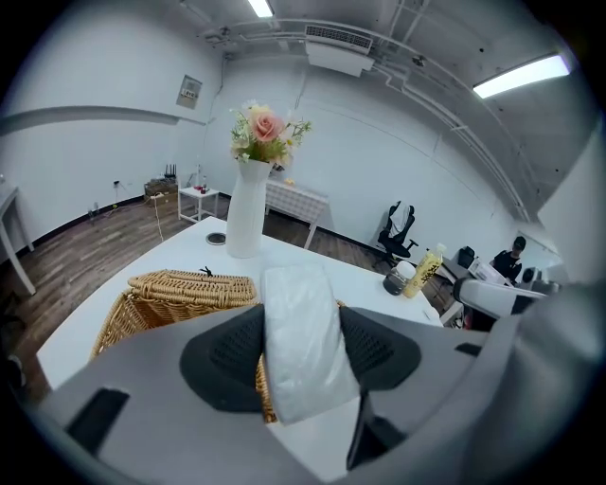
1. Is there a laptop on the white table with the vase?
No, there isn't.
2. Could you work out the distance between the wicker box at column 175, row 290 and the surface at column 222, row 262? Reply in plain English.
0.2 meters
3. How far away from the viewer does the surface at column 222, row 262 sit? Reply in plain English.
It's 0.3 meters away.
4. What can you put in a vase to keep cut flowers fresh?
Clean water
5. How far away from the viewer does the surface at column 321, row 151 sit? Reply in plain English.
I'd say 2.1 meters.
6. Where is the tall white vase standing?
The vase is standing on the white table, behind the wicker basket.
7. I'd like to know which is nearer the camera: the wicker box at column 175, row 290 or the surface at column 188, row 131. Reply in plain English.
The wicker box at column 175, row 290 is nearer.
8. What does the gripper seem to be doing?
Moving a white packet over a basket
